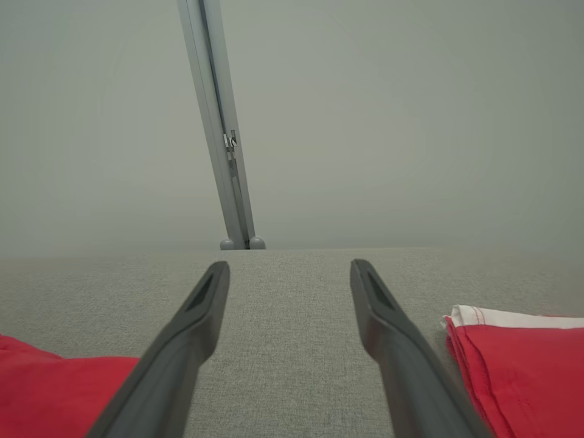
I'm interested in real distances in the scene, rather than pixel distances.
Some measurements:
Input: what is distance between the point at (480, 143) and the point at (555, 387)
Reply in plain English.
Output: From the point at (480, 143) to the point at (555, 387) it is 543 millimetres.
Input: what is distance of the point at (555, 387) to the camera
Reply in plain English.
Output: The camera's distance to the point at (555, 387) comes out to 174 millimetres.
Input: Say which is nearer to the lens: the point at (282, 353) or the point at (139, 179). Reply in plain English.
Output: Out of the point at (282, 353) and the point at (139, 179), closest to the camera is the point at (282, 353).
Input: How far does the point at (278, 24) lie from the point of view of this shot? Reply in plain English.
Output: Looking through the camera, the point at (278, 24) is about 578 millimetres away.
